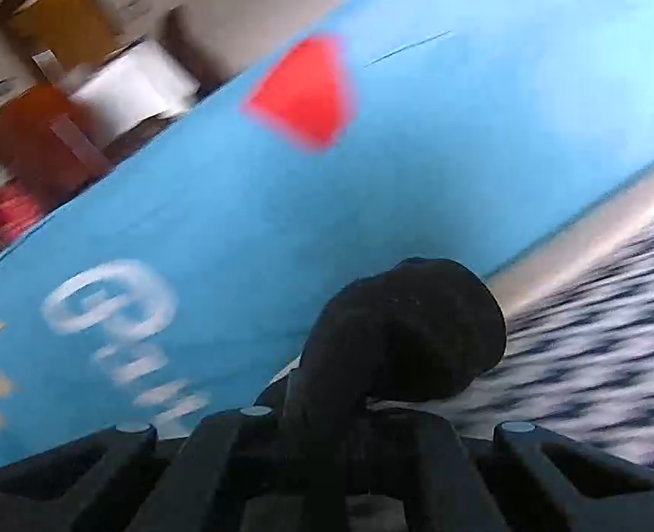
Between the surface at <50, 1> and the surface at <25, 344>, the one lying at greater depth is the surface at <50, 1>.
The actual distance between the surface at <84, 45> and the surface at <165, 240> is close to 4141mm.
The estimated depth of the surface at <165, 240> from the camera is 322mm.
Judging by eye, the surface at <325, 193> is 303mm from the camera.
The camera sees the surface at <534, 36> at a depth of 269mm.
Comparing how far the surface at <84, 45> and the surface at <179, 383> are from the camera, the nearer is the surface at <179, 383>.
